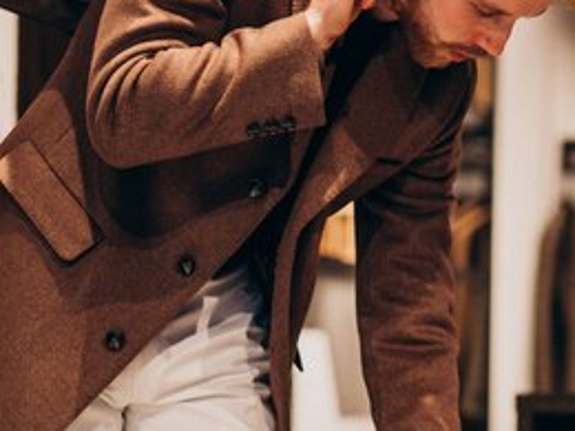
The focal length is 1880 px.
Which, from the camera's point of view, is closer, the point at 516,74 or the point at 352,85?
the point at 352,85

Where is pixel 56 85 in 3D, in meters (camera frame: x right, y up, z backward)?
(-0.27, 0.15, -2.22)

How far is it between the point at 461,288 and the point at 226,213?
322cm

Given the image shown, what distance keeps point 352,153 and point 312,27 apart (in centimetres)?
24

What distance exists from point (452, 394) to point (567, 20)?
3.43 m

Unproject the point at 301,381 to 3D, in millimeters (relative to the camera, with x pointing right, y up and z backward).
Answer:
(37, -428, -4863)

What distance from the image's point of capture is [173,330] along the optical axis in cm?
223

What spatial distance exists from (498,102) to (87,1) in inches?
127

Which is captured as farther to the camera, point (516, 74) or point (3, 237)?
point (516, 74)

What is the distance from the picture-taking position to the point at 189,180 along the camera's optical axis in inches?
85.9

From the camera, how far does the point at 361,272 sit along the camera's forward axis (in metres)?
2.40

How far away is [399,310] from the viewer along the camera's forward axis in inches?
92.6

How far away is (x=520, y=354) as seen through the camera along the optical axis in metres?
5.51

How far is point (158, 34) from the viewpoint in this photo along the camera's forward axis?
205 centimetres

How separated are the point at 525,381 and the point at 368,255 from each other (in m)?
3.24

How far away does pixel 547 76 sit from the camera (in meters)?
5.56

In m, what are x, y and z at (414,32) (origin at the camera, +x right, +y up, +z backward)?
(0.15, 0.21, -2.18)

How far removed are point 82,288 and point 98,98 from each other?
0.26 metres

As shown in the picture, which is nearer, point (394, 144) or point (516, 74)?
point (394, 144)

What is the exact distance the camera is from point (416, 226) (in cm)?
237

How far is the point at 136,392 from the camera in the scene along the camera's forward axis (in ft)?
7.32
